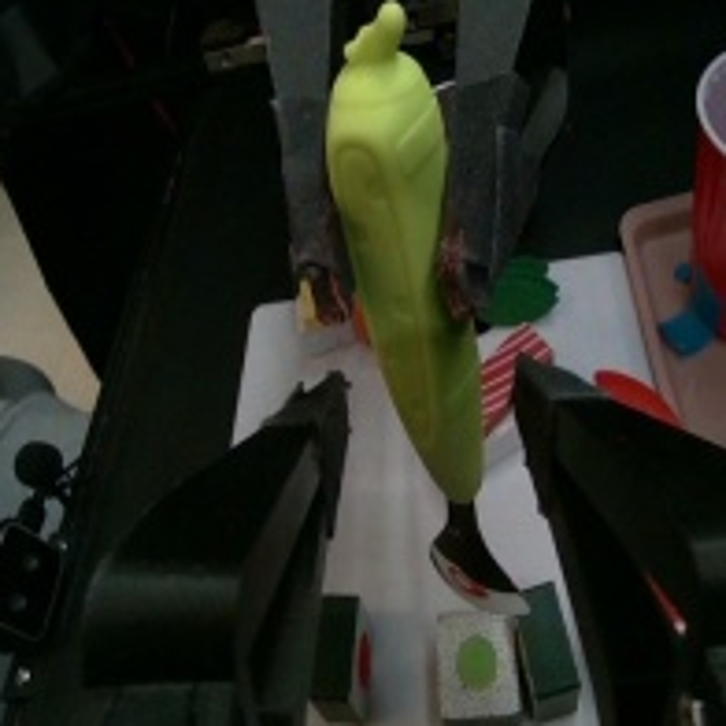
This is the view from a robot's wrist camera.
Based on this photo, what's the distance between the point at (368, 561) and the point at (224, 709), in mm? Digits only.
270
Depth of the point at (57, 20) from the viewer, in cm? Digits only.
59.2
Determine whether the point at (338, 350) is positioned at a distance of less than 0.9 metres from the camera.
Yes
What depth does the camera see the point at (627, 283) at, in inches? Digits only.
15.0
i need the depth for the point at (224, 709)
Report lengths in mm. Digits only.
72
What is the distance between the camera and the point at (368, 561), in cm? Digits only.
33.7
